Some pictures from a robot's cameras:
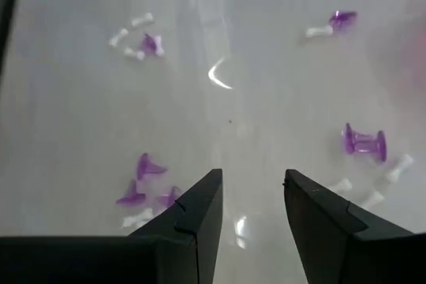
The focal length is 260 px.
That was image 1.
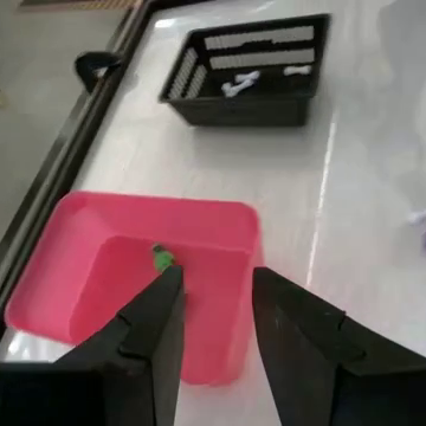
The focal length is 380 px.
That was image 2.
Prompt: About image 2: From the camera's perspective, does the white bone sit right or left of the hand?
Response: right

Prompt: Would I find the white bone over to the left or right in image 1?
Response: right

